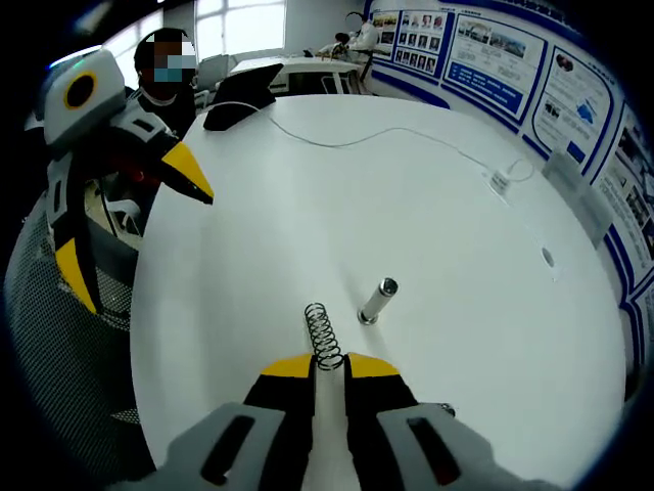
<question>Estimate the distance from the camera to the spot at pixel (486, 269). (in millimetres)</question>
<answer>208 mm</answer>
<question>At what distance from the camera does the spot at pixel (266, 292) appear? (in millimetres)</question>
<answer>176 mm</answer>
<question>camera to the spot at pixel (400, 352) distance pls
(in millimetres)</question>
<answer>154 mm</answer>
<question>Please report the distance between the lens and the spot at pixel (390, 83). (in millimetres)</question>
<answer>2620 mm</answer>
<question>The spot at pixel (508, 327): more than 300 mm from the lens or not? (Y/N)</question>
<answer>N</answer>
<question>Checking: how far is the spot at pixel (391, 268) from my camera right now? (in millimetres)</question>
<answer>199 mm</answer>
<question>In this picture, how far from the camera is the spot at pixel (337, 130)? (in millimetres)</question>
<answer>367 mm</answer>
